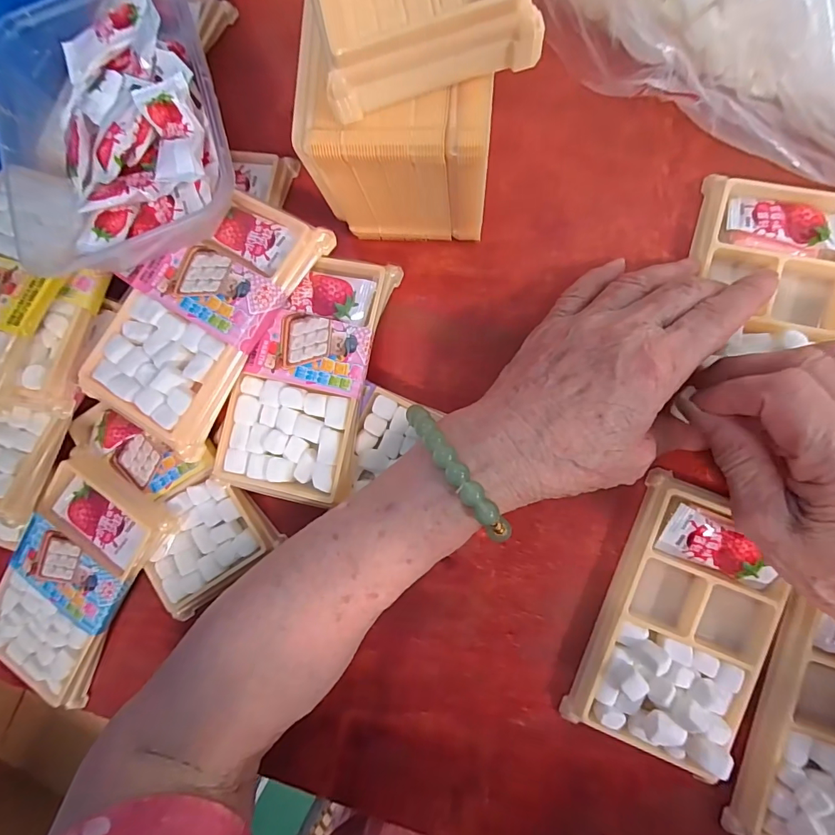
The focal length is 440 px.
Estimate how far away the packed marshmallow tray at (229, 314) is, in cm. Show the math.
Endpoints: (272, 207), (131, 422)
Physical size ≈ 13.3 cm
Size in pixels = √((272 − 131)² + (422 − 207)²) = 257 px
Distance from the camera = focal length × physical size / size in pixels = 440 × 13.3 / 257 = 22.8 cm
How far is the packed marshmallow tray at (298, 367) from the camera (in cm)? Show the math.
Endpoints: (334, 258), (274, 497)
Physical size ≈ 13.2 cm
Size in pixels = √((334 − 274)² + (497 − 258)²) = 246 px
Distance from the camera = focal length × physical size / size in pixels = 440 × 13.2 / 246 = 23.6 cm
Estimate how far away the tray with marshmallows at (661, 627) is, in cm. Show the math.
Endpoints: (724, 500), (629, 745)
Physical size ≈ 13.0 cm
Size in pixels = √((724 − 629)² + (745 − 500)²) = 263 px
Distance from the camera = focal length × physical size / size in pixels = 440 × 13.0 / 263 = 21.7 cm
